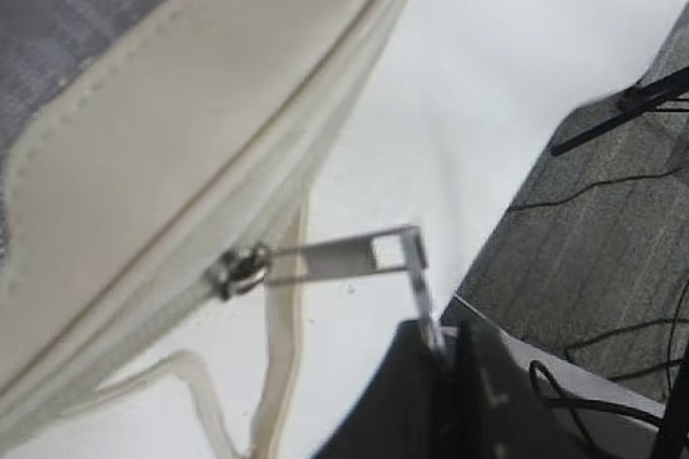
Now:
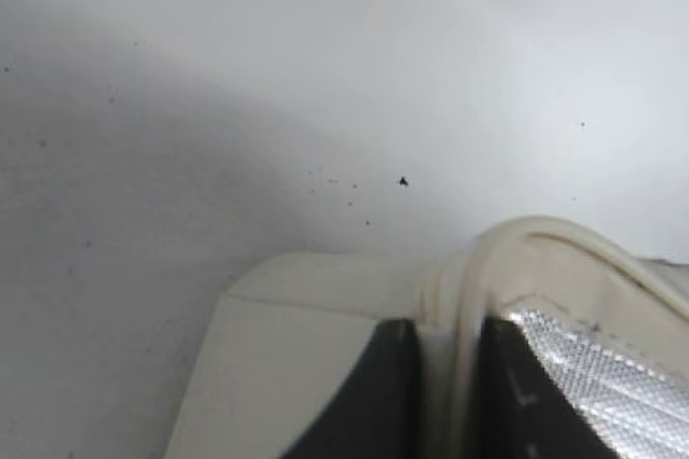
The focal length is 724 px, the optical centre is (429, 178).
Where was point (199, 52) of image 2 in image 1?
out of view
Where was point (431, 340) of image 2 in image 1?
moved
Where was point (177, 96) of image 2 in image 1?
out of view
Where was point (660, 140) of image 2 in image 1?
out of view
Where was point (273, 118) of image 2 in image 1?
out of view
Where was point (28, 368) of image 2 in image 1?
out of view
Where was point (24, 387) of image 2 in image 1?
out of view
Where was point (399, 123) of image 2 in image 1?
out of view
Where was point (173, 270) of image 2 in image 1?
out of view
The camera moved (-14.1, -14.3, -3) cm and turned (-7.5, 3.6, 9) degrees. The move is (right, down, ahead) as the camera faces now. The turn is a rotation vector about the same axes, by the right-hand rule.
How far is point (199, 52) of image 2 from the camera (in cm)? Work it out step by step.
Same point in image 1: out of view, so can't triangulate
Depth by eye ~ 24.7 cm
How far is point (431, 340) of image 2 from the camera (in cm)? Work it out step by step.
Same point in image 1: it moved, so can't triangulate
Depth by eye ~ 11.2 cm
